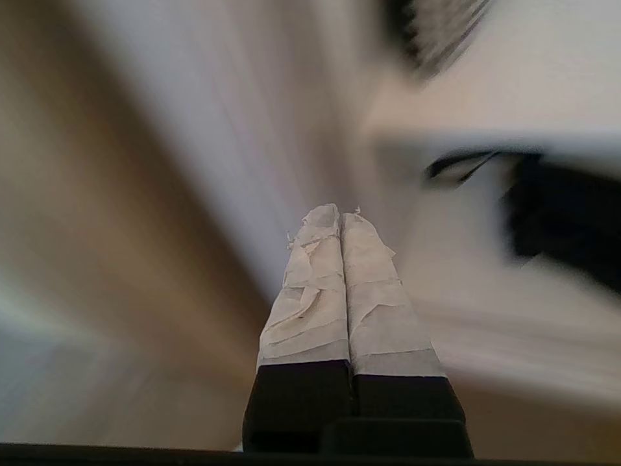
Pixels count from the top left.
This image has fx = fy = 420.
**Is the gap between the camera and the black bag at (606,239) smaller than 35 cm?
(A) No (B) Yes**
(A) No

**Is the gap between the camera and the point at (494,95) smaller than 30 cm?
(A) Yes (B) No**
(B) No

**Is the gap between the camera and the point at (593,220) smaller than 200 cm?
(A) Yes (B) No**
(A) Yes

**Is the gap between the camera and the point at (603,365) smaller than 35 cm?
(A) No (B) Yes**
(A) No

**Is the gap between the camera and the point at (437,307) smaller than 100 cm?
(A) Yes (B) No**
(A) Yes

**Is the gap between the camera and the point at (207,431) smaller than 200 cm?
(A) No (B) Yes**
(B) Yes

